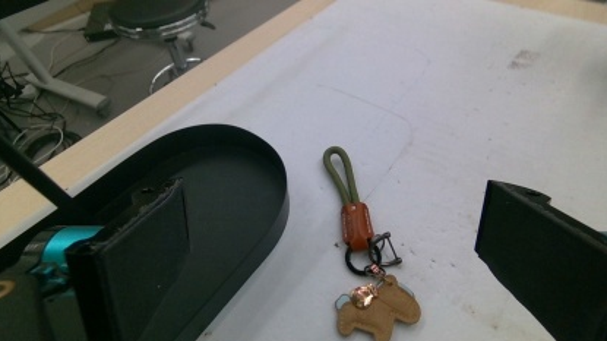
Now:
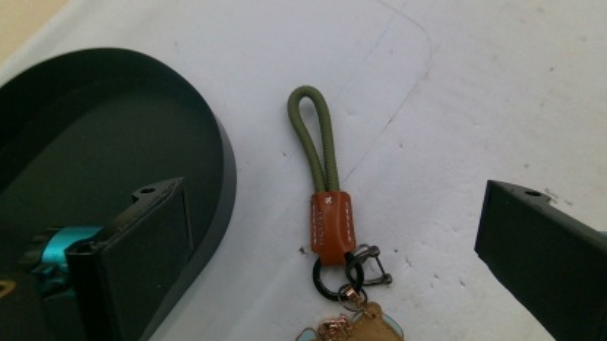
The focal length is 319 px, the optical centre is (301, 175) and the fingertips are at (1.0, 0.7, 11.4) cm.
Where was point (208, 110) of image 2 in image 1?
[276, 155]
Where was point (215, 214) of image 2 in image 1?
[275, 221]
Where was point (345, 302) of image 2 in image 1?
[370, 275]
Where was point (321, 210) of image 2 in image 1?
[348, 213]
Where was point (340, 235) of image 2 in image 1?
[363, 229]
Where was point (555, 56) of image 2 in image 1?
[490, 132]
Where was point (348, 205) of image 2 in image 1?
[367, 211]
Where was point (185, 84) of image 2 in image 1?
[260, 143]
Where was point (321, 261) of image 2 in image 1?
[350, 247]
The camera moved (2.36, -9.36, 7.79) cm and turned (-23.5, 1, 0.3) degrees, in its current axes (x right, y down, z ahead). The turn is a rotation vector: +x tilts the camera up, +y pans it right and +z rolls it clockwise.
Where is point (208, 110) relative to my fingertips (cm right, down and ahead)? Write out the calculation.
In image 1: (276, 155)
Lens distortion: small
Corrected for the turn = (276, 155) rotated by (23.5, -1, -0.3) degrees = (266, 12)
Parallax in y = 12 - 110 = -98 px
Pixels from centre = 12 - 175 = -163 px
Depth = (focal length * move down - pixels from centre * move ahead) / parallax = (319 * (-9.36) - (-163) * 7.79) / (-98) = (-2985.84 - (-1269.77)) / (-98) = -1716.07 / (-98) = 17.5 cm
Right of the camera = (x - centre x) * depth / focal length = (208 - 301) * 17.5 / 319 = -5.1 cm
Down from the camera = (y - centre y) * depth / focal length = (110 - 175) * 17.5 / 319 = -3.6 cm
Offset = (right, down, depth) - fingertips = (-5.1, -3.6, 17.5) - (1.0, 0.7, 11.4) = (-6.1, -4.3, 6.1) cm
Would the fingertips close on that exact spot? no
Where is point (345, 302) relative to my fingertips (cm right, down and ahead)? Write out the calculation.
In image 1: (370, 275)
Lens distortion: small
Corrected for the turn = (370, 275) rotated by (23.5, -1, -0.3) degrees = (362, 140)
Parallax in y = 140 - 302 = -162 px
Pixels from centre = 140 - 175 = -35 px
Depth = (focal length * move down - pixels from centre * move ahead) / parallax = (319 * (-9.36) - (-35) * 7.79) / (-162) = (-2985.84 - (-272.65)) / (-162) = -2713.19 / (-162) = 16.7 cm
Right of the camera = (x - centre x) * depth / focal length = (345 - 301) * 16.7 / 319 = 2.3 cm
Down from the camera = (y - centre y) * depth / focal length = (302 - 175) * 16.7 / 319 = 6.6 cm
Offset = (right, down, depth) - fingertips = (2.3, 6.6, 16.7) - (1.0, 0.7, 11.4) = (1.3, 5.9, 5.3) cm
Would the fingertips close on that exact spot? no
